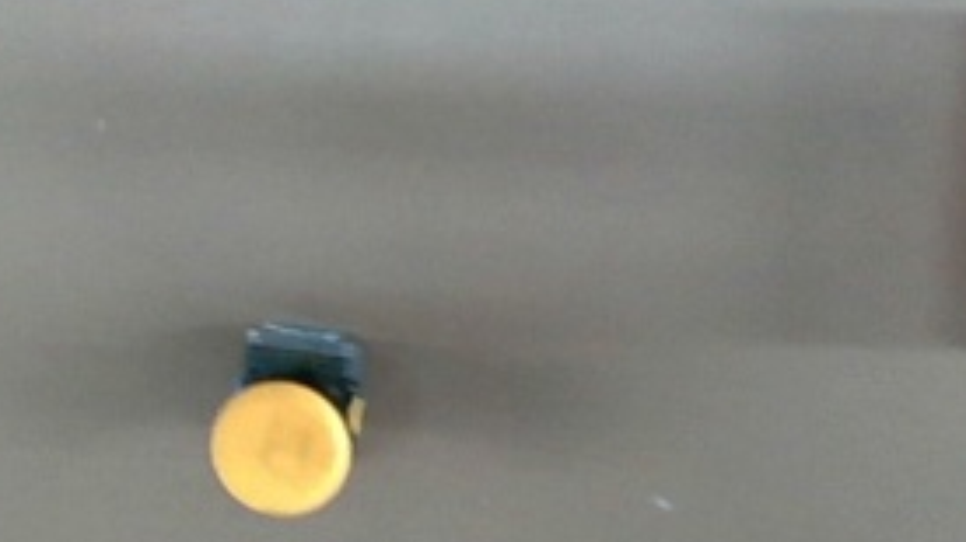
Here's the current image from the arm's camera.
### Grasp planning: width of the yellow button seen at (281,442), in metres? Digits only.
0.040

